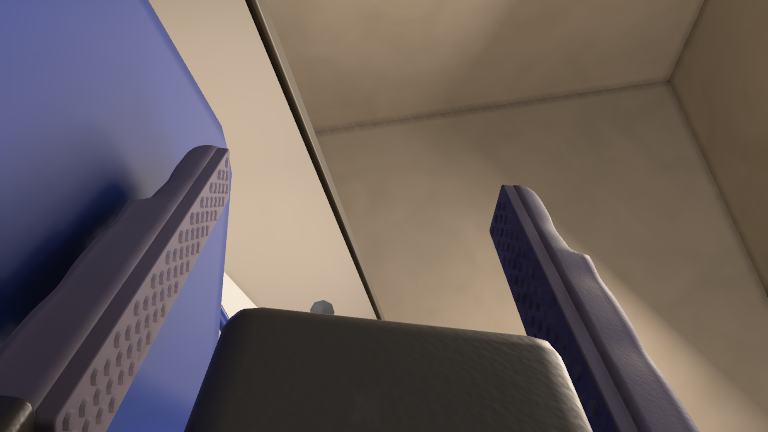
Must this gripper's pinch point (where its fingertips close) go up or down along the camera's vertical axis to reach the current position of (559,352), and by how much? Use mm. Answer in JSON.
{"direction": "down", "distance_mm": 35}

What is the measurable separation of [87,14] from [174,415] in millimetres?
111

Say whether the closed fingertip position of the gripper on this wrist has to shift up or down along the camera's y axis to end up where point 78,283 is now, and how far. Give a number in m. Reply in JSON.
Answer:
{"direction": "down", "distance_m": 0.020}

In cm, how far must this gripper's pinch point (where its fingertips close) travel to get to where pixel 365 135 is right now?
315.9

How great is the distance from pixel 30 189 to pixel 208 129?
10.5 centimetres

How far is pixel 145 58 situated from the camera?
0.546 ft

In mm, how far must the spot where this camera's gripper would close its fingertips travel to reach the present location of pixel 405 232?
2770

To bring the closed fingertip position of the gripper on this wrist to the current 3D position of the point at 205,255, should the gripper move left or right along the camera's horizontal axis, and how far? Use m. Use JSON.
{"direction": "left", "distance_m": 0.056}

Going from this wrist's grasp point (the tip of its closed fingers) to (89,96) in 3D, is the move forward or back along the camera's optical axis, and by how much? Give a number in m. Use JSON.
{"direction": "back", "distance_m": 0.034}

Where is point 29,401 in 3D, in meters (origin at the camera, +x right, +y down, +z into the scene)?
(-0.047, 0.024, 0.073)

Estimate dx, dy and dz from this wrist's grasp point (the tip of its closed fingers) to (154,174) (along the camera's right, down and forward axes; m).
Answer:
(-0.062, -0.005, -0.006)

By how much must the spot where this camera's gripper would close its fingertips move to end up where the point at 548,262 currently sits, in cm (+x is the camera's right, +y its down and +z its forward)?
(4.4, 1.8, -3.9)

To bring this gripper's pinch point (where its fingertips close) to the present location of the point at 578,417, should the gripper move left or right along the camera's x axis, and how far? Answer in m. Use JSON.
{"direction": "right", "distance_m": 0.021}

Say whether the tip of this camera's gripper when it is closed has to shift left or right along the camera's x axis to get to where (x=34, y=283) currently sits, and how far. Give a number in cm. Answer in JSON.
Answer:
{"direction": "left", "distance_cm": 6.2}

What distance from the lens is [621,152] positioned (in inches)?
118.48

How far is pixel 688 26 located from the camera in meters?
2.864

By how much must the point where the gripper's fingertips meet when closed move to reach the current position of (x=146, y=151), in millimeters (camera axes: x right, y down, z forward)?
(-63, -11, -9)

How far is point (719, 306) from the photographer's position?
2540 millimetres

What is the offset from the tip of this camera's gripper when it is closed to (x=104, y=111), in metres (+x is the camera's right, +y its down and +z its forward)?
(-0.065, -0.019, -0.028)

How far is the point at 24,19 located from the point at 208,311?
10.5 centimetres
